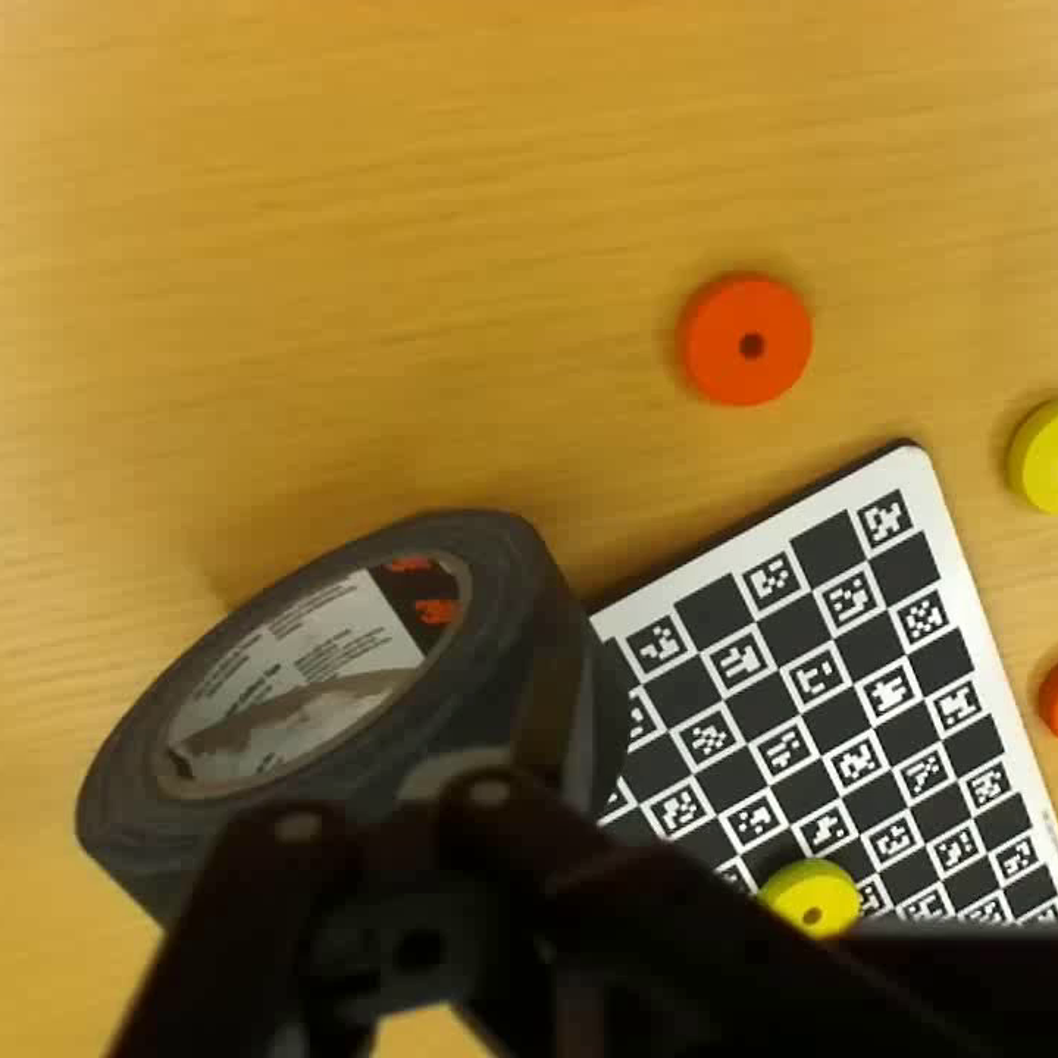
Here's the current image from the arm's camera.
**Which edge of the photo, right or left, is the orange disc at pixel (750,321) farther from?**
left

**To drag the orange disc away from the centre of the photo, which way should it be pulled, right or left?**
right

